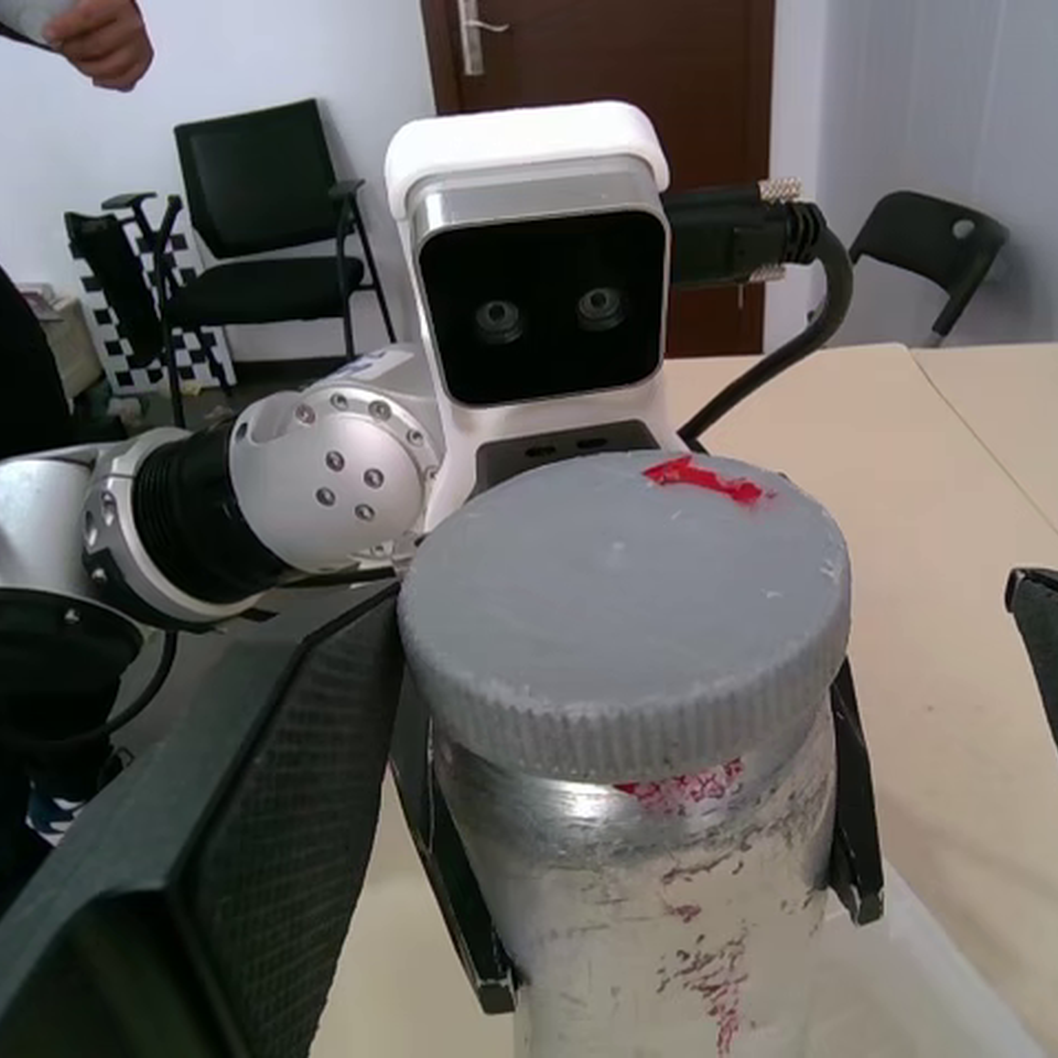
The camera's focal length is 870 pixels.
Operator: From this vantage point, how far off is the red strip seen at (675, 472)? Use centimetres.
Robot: 10.8 centimetres
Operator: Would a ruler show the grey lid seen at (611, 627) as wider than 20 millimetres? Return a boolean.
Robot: true
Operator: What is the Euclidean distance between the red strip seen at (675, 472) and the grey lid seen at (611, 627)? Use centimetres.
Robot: 3.0 centimetres
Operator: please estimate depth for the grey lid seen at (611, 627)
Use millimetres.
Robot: 83 millimetres
